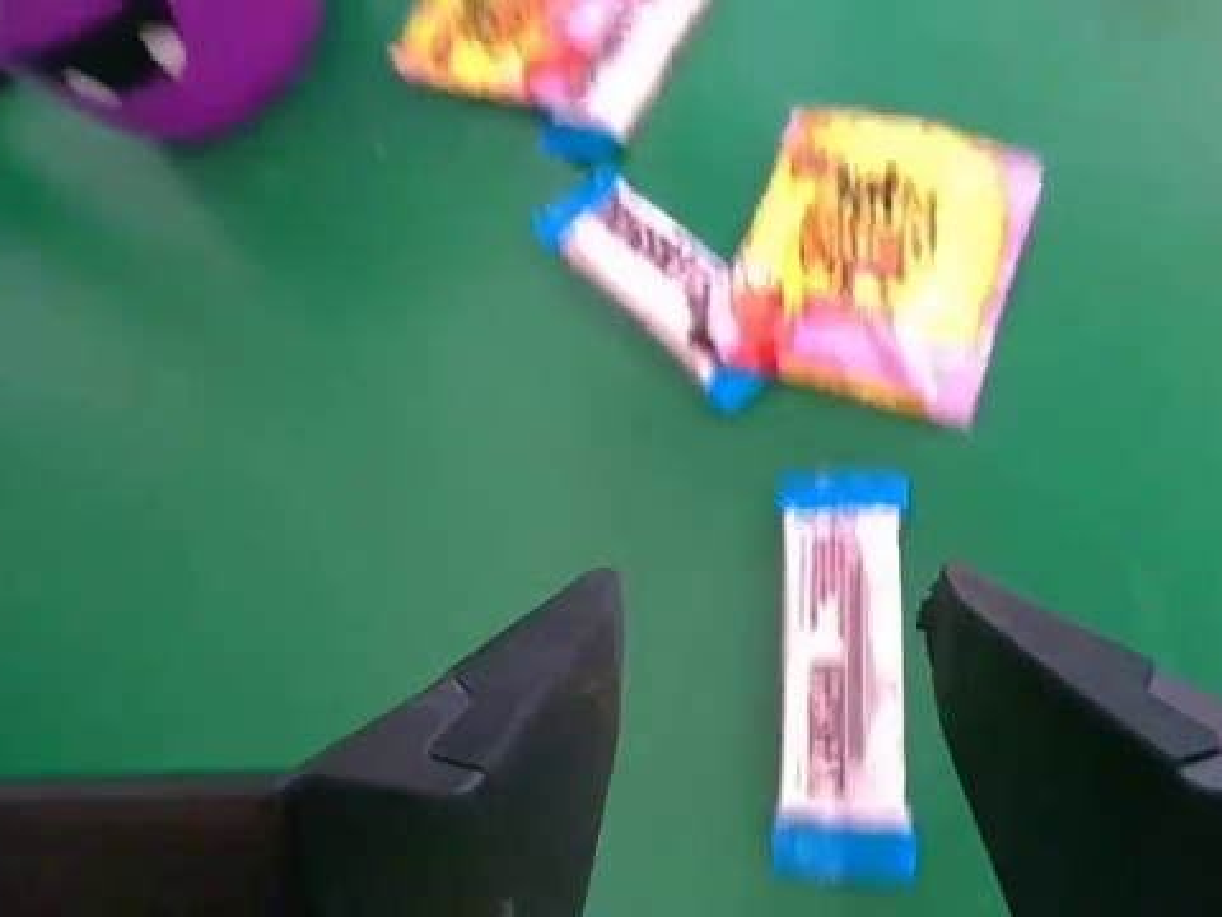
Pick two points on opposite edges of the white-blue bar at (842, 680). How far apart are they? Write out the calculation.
Physical size ≈ 2.8 cm
Edge pixels: (782, 680), (902, 680)
Size in pixels = 902 - 782 = 120 px
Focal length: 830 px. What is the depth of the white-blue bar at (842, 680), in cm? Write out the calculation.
Depth = focal length × physical size / size in pixels = 830 × 2.8 / 120 = 19.4 cm
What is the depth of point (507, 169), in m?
0.29
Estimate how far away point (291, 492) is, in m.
0.27
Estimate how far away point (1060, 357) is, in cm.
21.7
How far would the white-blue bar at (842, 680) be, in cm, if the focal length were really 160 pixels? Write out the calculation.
Depth = focal length × physical size / size in pixels = 160 × 2.8 / 120 = 3.7 cm
